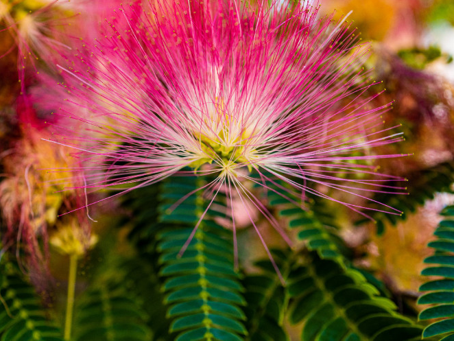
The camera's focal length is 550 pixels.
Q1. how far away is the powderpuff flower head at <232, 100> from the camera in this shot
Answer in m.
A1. 0.083 meters

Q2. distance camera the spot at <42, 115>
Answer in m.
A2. 0.096 meters

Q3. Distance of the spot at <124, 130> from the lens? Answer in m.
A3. 0.088 meters

